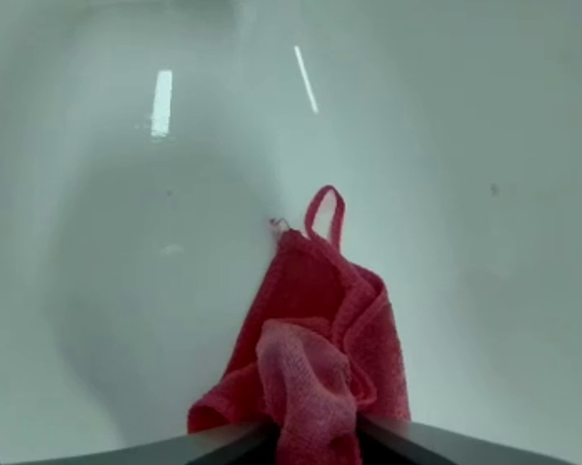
Is the spot at pixel (331,424) more remote from the camera than the spot at pixel (354,375)? Return a boolean. Answer: False
How much distance separates the camera from the red cloth @ (307,362) (cm)? No need to be exact. Tell me briefly. Answer: Approximately 9 centimeters.
What is the depth value of the spot at pixel (336,432) (cm)? No need to be exact. Tell me briefly. Answer: Around 7 centimeters.
Please give distance of the red cloth @ (307,362) from the spot at pixel (354,375). [cm] No need to be exact. Tell me briefly. Answer: Looks like 2 centimeters.
Which sits closer to the camera, the spot at pixel (284,367) or the spot at pixel (409,432), in this frame? Tell me briefly. Answer: The spot at pixel (409,432), it seems.
Range to the spot at pixel (382,437) (cm)? No need to be exact. Answer in a sentence. Answer: It's 6 centimeters away.
Could you check if the spot at pixel (275,417) is closer to the camera than 20 centimeters? Return a boolean. Answer: True
